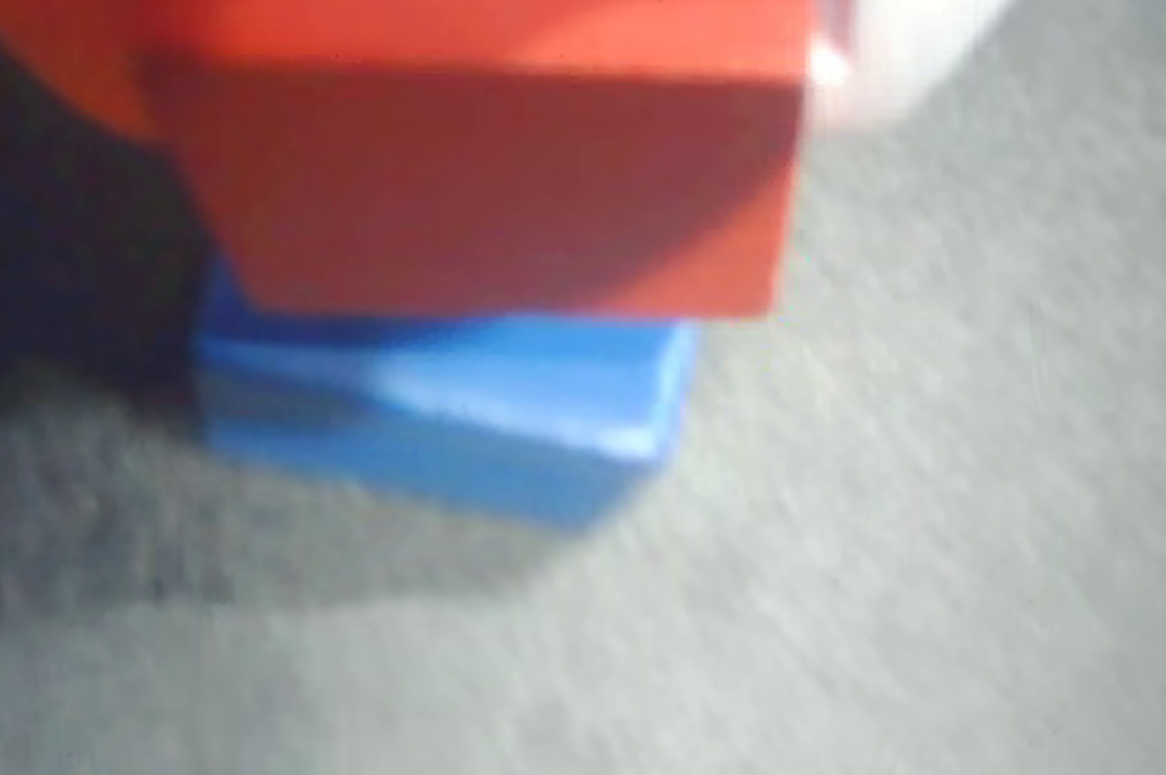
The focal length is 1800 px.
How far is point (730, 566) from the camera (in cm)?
11.2
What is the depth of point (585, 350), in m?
0.097
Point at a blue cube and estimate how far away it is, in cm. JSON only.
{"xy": [531, 416], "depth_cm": 9.6}
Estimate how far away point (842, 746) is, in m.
0.109
